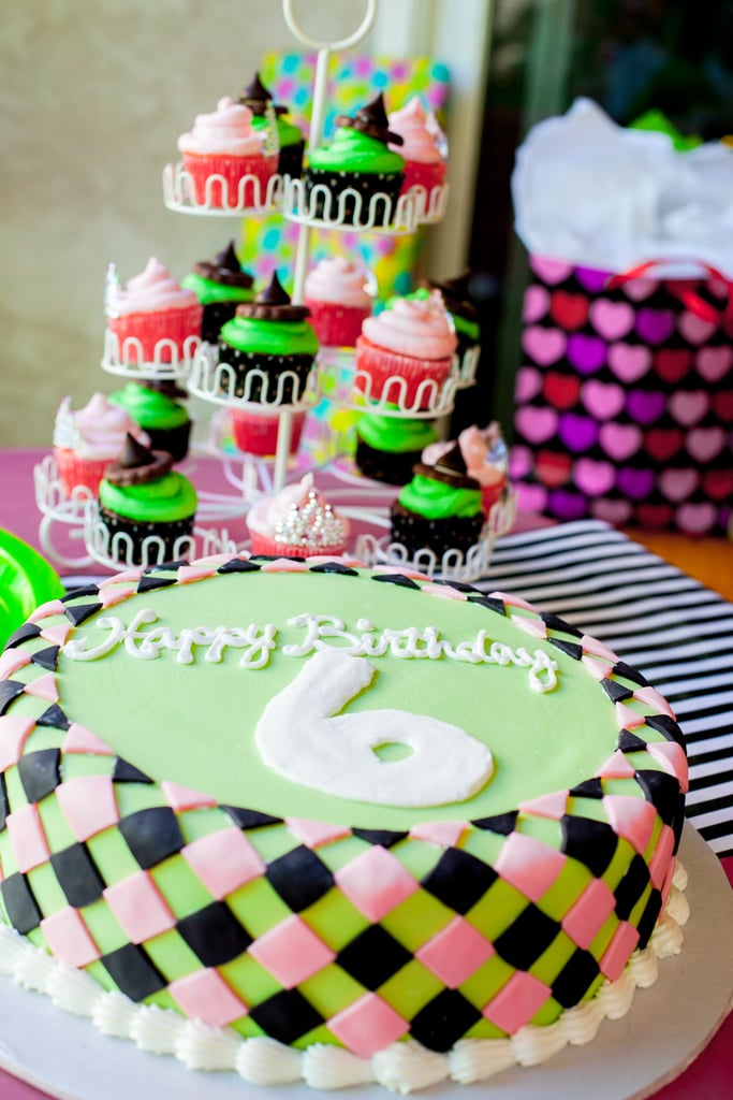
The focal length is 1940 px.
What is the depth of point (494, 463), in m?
1.44
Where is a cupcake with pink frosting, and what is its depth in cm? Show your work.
Position in the image: (407, 352)
Edge pixels: (382, 401), (436, 291)
Span in the image = √((436 − 382)² + (401 − 291)²) = 123 px
Physical span ≈ 8.5 cm
Distance from the camera = focal length × physical span / span in the image = 1940 × 8.5 / 123 = 134.1 cm
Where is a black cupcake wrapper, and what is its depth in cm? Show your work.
Position in the image: (434, 532)
Edge pixels: (393, 529), (479, 535)
Span in the image = √((479 − 393)² + (535 − 529)²) = 86 px
Physical span ≈ 6.1 cm
Distance from the camera = focal length × physical span / span in the image = 1940 × 6.1 / 86 = 137.6 cm
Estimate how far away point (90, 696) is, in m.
1.04
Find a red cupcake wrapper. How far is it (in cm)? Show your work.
Position in the image: (401, 370)
Edge pixels: (356, 364), (442, 384)
Span in the image = √((442 − 356)² + (384 − 364)²) = 88 px
Physical span ≈ 6.2 cm
Distance from the camera = focal length × physical span / span in the image = 1940 × 6.2 / 88 = 136.7 cm
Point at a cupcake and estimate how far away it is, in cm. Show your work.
Position in the image: (145, 505)
Edge pixels: (131, 436), (150, 563)
Span in the image = √((150 − 131)² + (563 − 436)²) = 128 px
Physical span ≈ 8.7 cm
Distance from the camera = focal length × physical span / span in the image = 1940 × 8.7 / 128 = 131.9 cm
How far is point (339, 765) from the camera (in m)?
1.00
